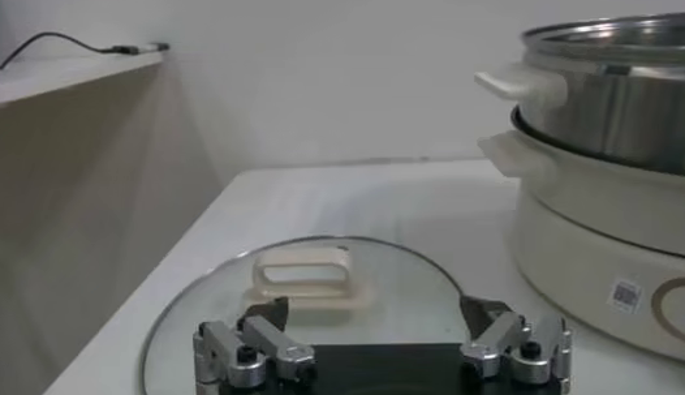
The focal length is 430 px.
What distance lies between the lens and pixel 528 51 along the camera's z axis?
0.336 m

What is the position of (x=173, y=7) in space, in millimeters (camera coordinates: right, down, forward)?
(-263, -296, 674)

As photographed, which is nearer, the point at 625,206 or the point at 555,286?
the point at 625,206

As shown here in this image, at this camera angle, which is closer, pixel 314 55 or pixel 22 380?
pixel 314 55

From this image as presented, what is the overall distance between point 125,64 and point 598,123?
0.592m

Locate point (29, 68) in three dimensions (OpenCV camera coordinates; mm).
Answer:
(-421, -173, 583)

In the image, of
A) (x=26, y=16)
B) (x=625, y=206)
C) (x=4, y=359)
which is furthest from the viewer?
(x=4, y=359)

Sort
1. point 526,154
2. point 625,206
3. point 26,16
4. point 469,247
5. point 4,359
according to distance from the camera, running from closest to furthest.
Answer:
point 625,206 < point 526,154 < point 469,247 < point 26,16 < point 4,359

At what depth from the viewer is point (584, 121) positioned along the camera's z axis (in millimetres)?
284

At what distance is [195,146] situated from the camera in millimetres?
757

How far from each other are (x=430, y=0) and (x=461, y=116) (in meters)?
0.183

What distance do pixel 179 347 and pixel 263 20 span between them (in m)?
0.500

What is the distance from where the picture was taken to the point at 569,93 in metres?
0.289

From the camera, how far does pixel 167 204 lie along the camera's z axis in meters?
0.804

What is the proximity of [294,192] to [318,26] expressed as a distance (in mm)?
257

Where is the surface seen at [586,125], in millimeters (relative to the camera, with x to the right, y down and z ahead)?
(164, -48, 283)

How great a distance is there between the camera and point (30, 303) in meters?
0.928

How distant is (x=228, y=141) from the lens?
749 millimetres

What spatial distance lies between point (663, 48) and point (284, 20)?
54.3cm

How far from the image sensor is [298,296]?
372 millimetres

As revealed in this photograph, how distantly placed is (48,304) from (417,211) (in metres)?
0.843

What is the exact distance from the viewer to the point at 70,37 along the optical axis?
68.3cm
